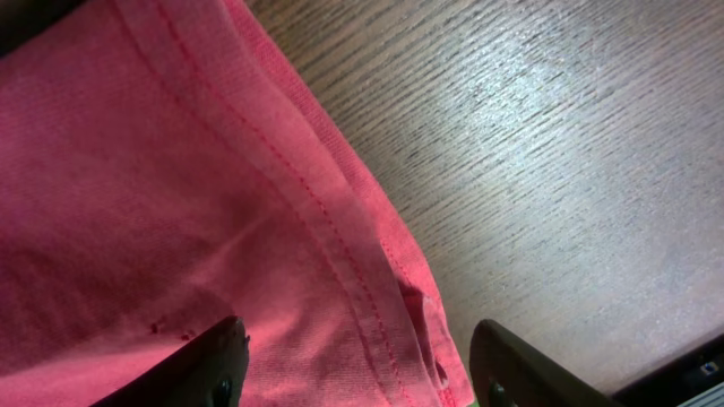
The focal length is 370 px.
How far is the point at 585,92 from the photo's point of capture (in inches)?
4.10

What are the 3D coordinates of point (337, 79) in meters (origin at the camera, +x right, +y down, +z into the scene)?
(-0.005, -0.028, 0.083)

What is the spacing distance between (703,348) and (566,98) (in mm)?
258

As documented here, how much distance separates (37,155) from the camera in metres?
0.066

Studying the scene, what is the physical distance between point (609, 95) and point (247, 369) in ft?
0.424

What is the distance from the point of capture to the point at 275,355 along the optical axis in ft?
0.347

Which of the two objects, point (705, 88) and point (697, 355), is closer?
point (705, 88)

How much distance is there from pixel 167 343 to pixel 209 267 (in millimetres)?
23

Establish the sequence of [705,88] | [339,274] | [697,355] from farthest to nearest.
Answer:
[697,355] > [705,88] > [339,274]

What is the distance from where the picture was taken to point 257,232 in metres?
0.086

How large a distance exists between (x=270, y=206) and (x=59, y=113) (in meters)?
0.041

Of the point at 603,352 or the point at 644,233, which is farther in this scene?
the point at 603,352

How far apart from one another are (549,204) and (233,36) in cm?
11.1

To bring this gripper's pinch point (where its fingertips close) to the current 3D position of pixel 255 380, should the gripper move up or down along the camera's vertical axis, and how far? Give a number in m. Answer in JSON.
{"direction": "down", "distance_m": 0.019}

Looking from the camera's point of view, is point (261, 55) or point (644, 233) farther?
point (644, 233)

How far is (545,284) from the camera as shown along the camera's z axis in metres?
0.152

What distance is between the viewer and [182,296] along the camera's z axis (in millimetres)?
87

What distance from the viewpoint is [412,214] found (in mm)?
111

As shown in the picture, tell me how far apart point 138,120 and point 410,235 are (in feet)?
0.255

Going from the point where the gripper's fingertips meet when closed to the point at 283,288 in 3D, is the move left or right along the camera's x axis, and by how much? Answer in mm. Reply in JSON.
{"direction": "left", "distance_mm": 19}

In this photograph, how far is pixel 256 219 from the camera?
0.084 m

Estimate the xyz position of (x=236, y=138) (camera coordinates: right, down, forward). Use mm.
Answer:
(-24, -13, 72)

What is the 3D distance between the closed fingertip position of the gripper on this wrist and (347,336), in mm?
8

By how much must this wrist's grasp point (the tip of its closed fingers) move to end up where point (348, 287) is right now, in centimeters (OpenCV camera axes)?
(-0.2, -1.3, 0.1)

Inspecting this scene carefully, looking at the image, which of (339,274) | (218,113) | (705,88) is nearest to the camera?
(218,113)

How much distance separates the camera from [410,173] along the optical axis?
0.103m

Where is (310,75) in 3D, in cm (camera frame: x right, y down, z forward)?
(-1.1, -2.8, 8.1)
